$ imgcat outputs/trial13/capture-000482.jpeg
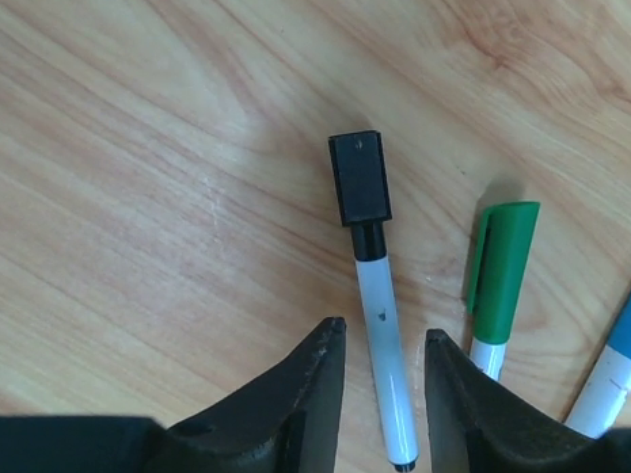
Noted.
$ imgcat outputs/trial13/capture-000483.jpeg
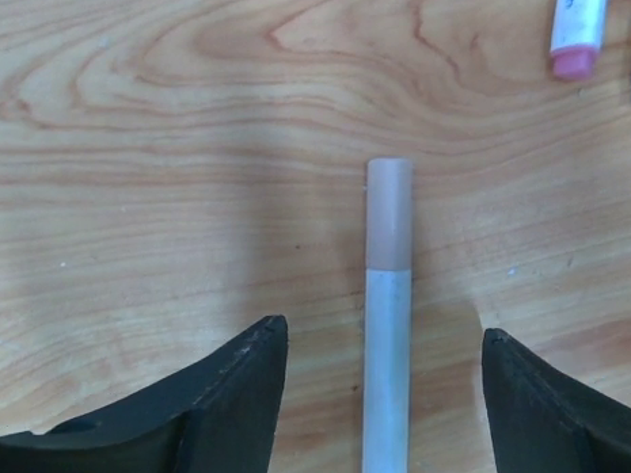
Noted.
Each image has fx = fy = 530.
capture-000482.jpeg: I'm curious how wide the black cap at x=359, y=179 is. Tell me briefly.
Maybe 1.3 cm.
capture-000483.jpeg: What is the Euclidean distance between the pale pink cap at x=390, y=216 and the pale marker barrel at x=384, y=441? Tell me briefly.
It's about 6.4 cm.
